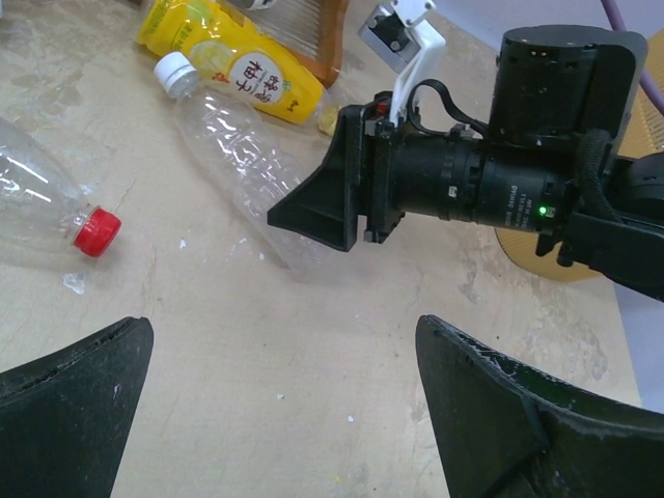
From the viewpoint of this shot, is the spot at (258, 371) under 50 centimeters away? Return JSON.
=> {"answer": true}
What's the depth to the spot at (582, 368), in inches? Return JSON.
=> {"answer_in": 24.6}
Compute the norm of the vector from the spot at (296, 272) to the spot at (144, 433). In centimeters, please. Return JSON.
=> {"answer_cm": 18.3}
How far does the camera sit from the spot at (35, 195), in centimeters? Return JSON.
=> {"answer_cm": 26.8}
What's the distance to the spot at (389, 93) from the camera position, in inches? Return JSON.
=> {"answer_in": 13.2}
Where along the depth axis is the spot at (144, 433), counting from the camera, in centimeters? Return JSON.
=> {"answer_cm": 30.1}
